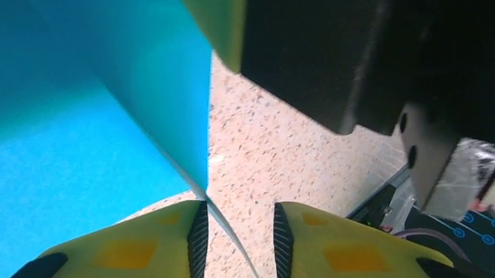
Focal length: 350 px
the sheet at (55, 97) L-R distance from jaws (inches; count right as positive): -2.2
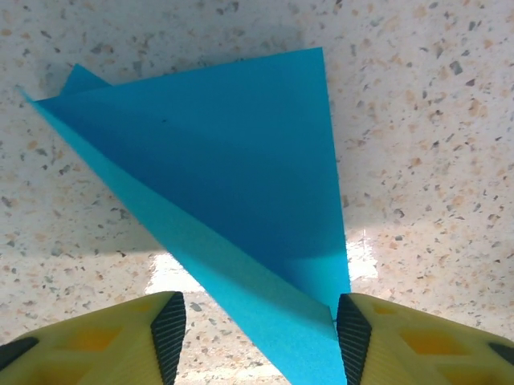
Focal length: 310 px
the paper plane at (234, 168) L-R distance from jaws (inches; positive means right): -0.4
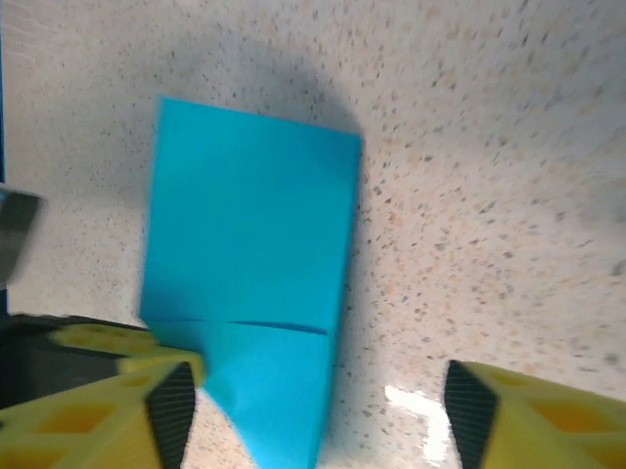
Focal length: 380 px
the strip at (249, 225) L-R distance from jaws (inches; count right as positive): -1.3
